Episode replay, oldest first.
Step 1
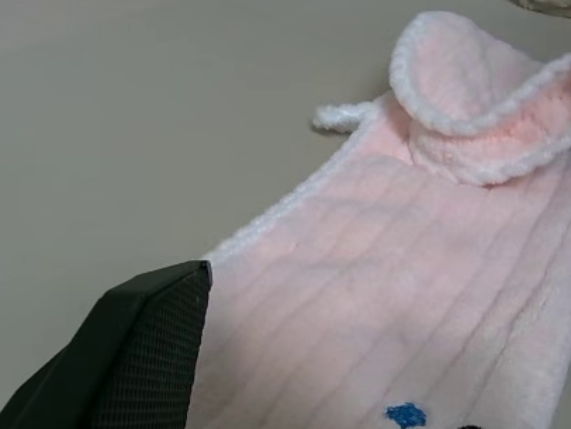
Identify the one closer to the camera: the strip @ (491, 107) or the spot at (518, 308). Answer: It's the spot at (518, 308).
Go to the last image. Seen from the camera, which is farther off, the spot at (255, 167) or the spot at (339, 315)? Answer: I'd go with the spot at (255, 167).
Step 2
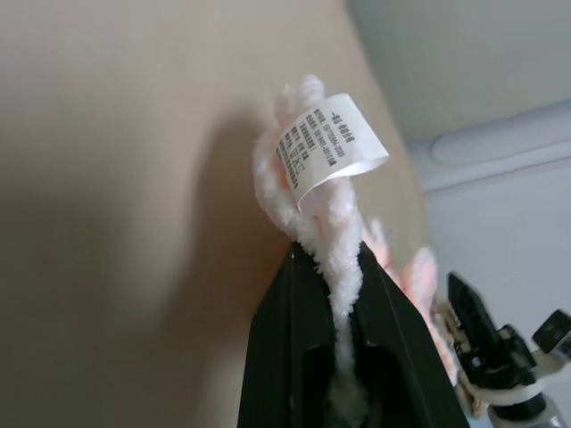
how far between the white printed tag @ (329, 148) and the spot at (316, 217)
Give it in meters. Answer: Roughly 0.019 meters in a straight line.
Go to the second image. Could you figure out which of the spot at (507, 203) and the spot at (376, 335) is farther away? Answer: It's the spot at (507, 203).
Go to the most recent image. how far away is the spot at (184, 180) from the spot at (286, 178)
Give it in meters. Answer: Around 0.033 meters, point to point.
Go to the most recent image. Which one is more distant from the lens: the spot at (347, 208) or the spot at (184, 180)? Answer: That would be the spot at (184, 180).
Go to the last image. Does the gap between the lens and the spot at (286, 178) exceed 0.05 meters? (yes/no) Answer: Yes
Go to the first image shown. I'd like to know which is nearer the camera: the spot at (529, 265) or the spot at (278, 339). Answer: The spot at (278, 339), I think.
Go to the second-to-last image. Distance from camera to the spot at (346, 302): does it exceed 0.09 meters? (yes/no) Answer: Yes
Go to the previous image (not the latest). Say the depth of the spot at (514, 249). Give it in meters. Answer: About 0.209 meters from the camera.
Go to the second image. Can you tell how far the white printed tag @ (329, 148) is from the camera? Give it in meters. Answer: Roughly 0.089 meters.
